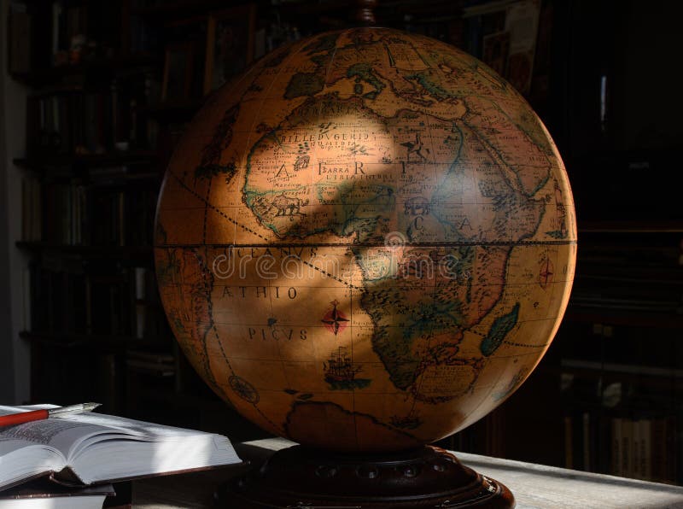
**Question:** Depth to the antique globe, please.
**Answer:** 97.6 centimeters

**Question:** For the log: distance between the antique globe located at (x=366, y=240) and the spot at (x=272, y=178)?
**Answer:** 9.0 centimeters

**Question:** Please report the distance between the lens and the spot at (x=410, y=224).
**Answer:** 97.8 centimeters

